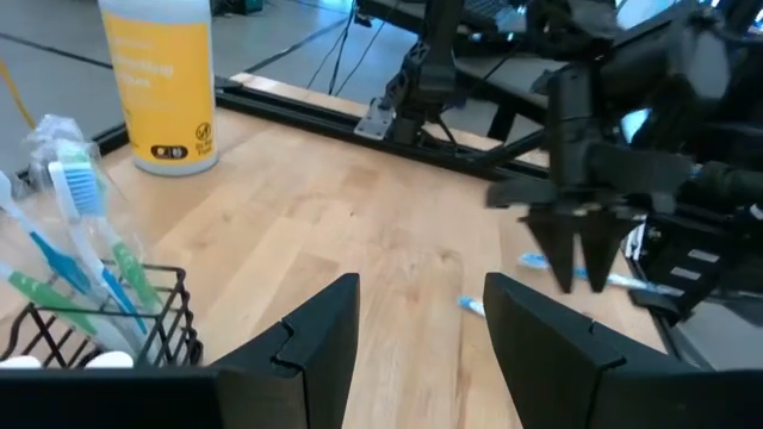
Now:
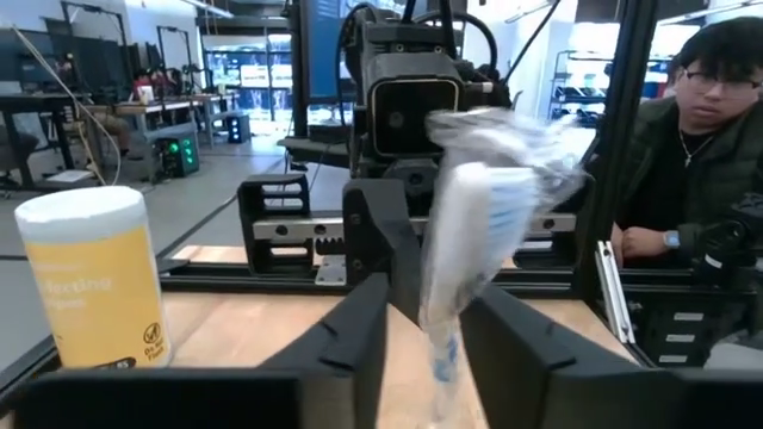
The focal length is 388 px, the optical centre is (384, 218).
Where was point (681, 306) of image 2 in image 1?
[700, 245]
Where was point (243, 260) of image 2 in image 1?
[292, 96]
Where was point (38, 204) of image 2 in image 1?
out of view
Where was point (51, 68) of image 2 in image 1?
out of view
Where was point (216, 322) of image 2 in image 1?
[259, 142]
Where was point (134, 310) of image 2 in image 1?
[190, 104]
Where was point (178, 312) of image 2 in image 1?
[227, 125]
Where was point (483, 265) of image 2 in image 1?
moved
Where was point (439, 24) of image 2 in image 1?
out of view
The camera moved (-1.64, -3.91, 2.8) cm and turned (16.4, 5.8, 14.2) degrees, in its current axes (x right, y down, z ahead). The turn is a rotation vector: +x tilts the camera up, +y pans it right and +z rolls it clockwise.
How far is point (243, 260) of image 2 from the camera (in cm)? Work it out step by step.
Same point in image 1: (292, 96)
Lens distortion: small
Without the rotation = (292, 96) rotated by (-16.4, -5.8, -14.2) degrees = (240, 238)
Parallax in y = 238 − 260 = -22 px
Pixels from centre = 238 − 218 = 20 px
Depth = (focal length × move down − pixels from centre × move ahead) / parallax = (388 × (-3.91) − 20 × 2.8) / (-22) = (-1517.08 − 56) / (-22) = -1573.08 / (-22) = 71.5 cm
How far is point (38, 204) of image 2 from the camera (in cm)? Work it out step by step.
Same point in image 1: out of view, so can't triangulate
Depth by eye ≈ 37.4 cm
